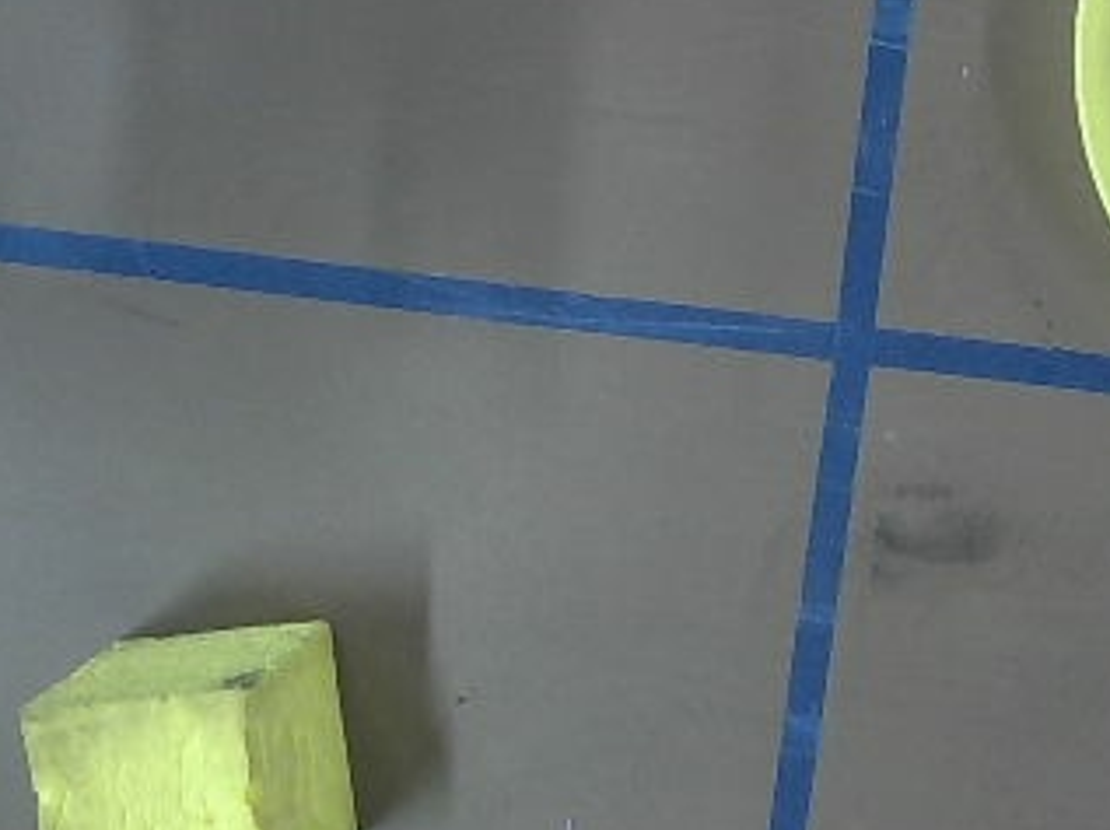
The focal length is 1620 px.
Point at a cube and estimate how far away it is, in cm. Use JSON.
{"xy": [187, 754], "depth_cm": 38.2}
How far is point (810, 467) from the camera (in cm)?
42.5
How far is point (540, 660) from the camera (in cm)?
43.6
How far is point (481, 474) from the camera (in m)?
0.430
